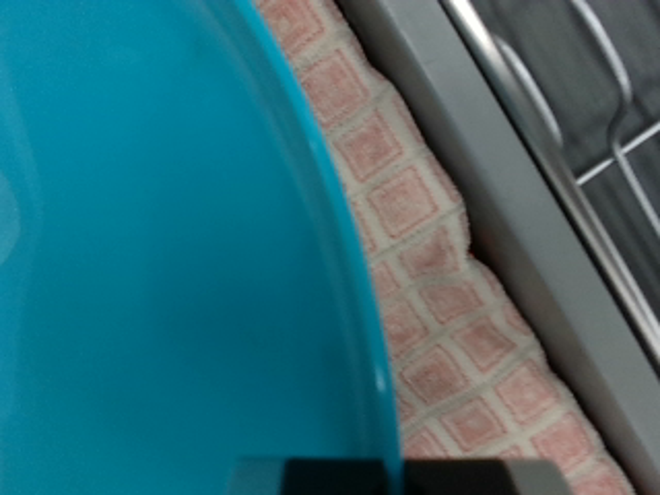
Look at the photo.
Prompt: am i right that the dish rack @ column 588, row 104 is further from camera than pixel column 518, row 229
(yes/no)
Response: Yes

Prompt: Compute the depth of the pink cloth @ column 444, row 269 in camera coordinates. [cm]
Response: ~20.9 cm

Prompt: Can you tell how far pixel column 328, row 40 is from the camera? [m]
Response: ~0.189 m

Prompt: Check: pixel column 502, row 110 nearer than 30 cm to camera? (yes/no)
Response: Yes

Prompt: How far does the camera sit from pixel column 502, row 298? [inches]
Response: ~8.7 in

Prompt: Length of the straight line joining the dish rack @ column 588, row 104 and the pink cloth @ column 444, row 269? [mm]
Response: ~119 mm

